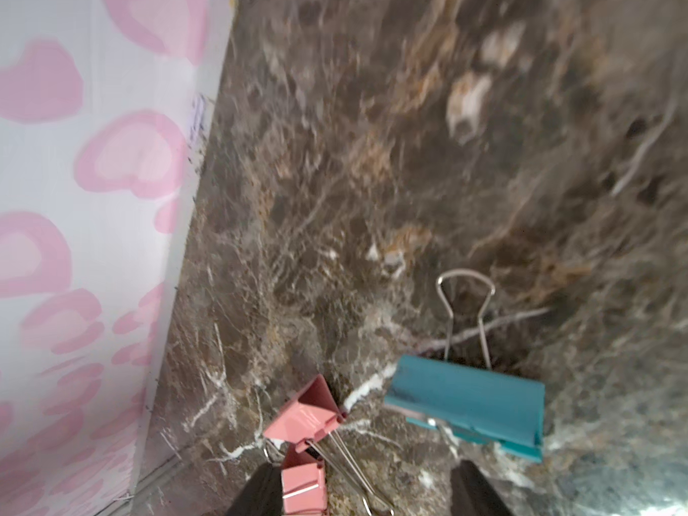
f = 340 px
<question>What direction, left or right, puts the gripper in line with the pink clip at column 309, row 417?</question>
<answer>left</answer>
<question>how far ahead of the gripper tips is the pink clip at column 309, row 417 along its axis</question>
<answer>about 6.5 centimeters</answer>
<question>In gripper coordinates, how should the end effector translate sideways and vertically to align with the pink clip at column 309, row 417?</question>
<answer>2.8 centimeters left, 4.5 centimeters down</answer>
